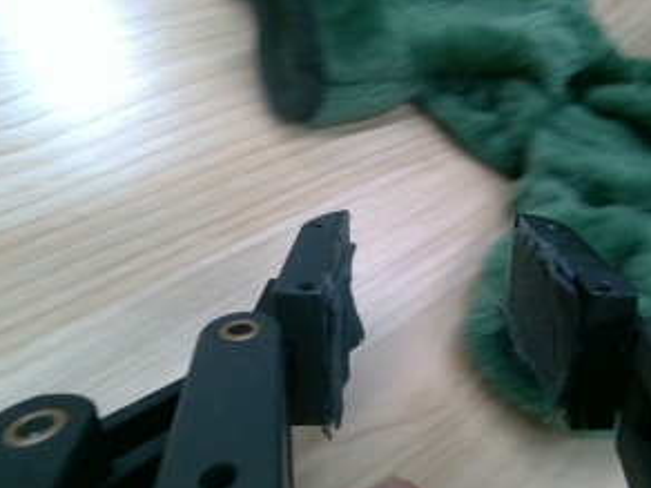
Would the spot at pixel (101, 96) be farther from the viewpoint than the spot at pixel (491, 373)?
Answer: yes
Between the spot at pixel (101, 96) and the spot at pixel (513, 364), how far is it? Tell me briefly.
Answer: Roughly 14.4 cm in a straight line.
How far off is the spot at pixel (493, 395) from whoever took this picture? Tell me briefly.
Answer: 12.2 cm from the camera.
